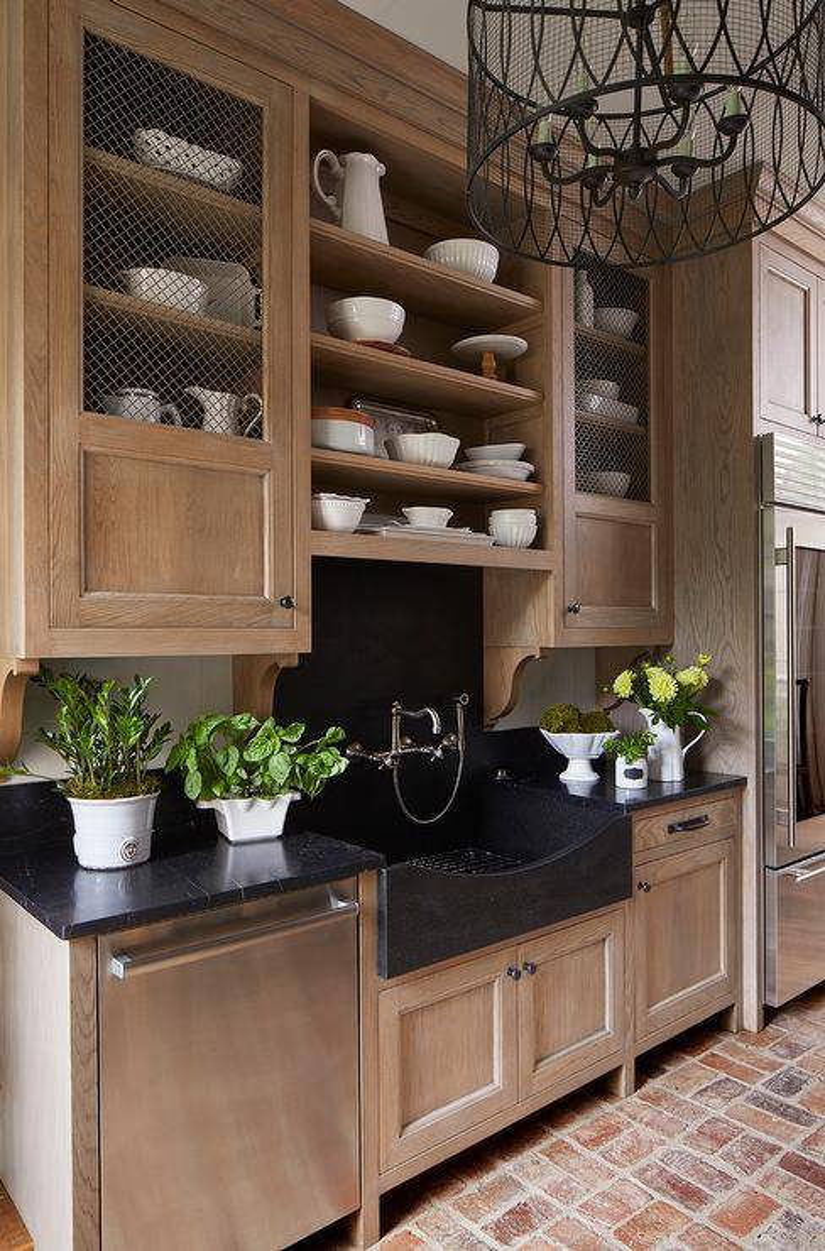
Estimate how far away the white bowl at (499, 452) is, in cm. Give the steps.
Opposite edges: (464, 452), (525, 451)
Real size ≈ 17.6 cm
Size in pixels = √((525 − 464)² + (452 − 451)²) = 61 px
Focal length ≈ 860 px
Depth = focal length × real size ÷ size in pixels = 860 × 17.6 ÷ 61 = 248.1 cm
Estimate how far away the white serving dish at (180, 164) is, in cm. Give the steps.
Opposite edges: (131, 139), (239, 181)
Real size ≈ 24.0 cm
Size in pixels = √((239 − 131)² + (181 − 139)²) = 116 px
Depth = focal length × real size ÷ size in pixels = 860 × 24.0 ÷ 116 = 177.9 cm
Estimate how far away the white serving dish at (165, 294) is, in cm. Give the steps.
Opposite edges: (122, 276), (208, 299)
Real size ≈ 18.2 cm
Size in pixels = √((208 − 122)² + (299 − 276)²) = 89 px
Depth = focal length × real size ÷ size in pixels = 860 × 18.2 ÷ 89 = 175.9 cm
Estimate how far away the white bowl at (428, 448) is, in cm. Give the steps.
Opposite edges: (387, 443), (458, 453)
Real size ≈ 18.8 cm
Size in pixels = √((458 − 387)² + (453 − 443)²) = 72 px
Depth = focal length × real size ÷ size in pixels = 860 × 18.8 ÷ 72 = 224.6 cm
